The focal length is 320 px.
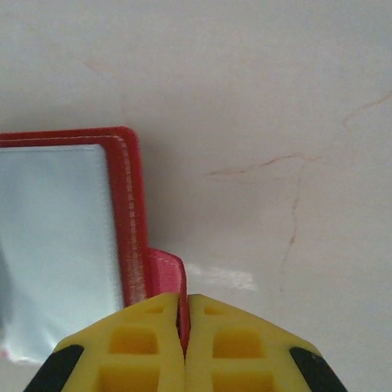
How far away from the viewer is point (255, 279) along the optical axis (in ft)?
0.456

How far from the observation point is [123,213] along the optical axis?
4.77 inches

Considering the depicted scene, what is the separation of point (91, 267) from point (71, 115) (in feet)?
0.196

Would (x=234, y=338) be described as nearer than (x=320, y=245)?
Yes

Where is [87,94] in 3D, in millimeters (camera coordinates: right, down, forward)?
(-42, -39, 122)

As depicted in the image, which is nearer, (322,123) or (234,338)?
(234,338)

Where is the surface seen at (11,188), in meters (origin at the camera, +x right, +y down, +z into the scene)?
(-0.069, -0.003, 0.116)

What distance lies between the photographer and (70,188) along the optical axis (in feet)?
0.373

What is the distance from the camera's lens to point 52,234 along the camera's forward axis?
0.119 m

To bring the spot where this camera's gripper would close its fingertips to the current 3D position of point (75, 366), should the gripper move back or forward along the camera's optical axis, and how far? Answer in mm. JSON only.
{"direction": "back", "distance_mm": 37}

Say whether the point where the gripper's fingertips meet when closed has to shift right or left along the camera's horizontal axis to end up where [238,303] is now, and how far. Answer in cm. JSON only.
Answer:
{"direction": "right", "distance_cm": 2.1}

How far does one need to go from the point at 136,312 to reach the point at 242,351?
1.04 inches

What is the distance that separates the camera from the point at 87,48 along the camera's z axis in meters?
0.118

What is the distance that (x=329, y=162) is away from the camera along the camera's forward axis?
12.7 centimetres

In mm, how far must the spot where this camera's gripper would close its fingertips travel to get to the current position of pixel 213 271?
46

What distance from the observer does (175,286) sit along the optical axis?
0.401 ft

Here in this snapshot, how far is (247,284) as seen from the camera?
140 mm

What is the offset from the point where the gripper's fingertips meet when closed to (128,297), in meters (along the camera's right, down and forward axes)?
(-0.024, 0.007, 0.032)

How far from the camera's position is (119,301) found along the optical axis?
0.124m

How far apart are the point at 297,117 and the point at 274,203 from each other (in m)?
0.035

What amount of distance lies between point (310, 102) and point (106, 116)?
7.8 centimetres

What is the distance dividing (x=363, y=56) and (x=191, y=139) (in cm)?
6.9

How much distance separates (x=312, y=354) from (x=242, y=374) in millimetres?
15

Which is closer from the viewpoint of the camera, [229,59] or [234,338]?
[234,338]

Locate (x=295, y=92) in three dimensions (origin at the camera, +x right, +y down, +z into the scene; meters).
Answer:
(0.037, -0.038, 0.121)
